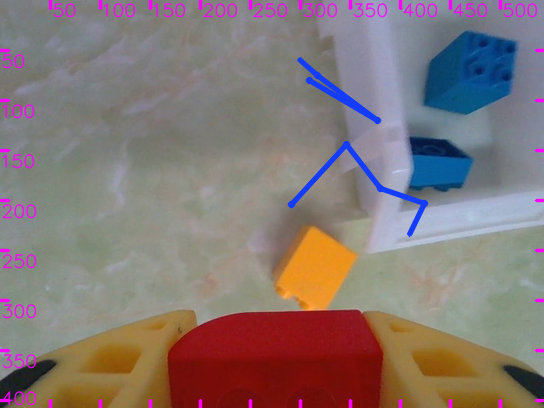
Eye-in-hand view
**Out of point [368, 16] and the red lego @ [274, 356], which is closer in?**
the red lego @ [274, 356]

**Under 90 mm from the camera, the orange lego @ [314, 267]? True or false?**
false

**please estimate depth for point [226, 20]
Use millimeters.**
221 mm

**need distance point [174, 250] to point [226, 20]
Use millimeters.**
155 mm

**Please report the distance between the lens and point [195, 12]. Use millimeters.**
219 mm

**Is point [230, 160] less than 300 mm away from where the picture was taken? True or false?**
true

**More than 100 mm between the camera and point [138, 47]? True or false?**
true

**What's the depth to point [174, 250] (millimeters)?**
211 mm

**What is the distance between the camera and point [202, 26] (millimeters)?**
219 mm

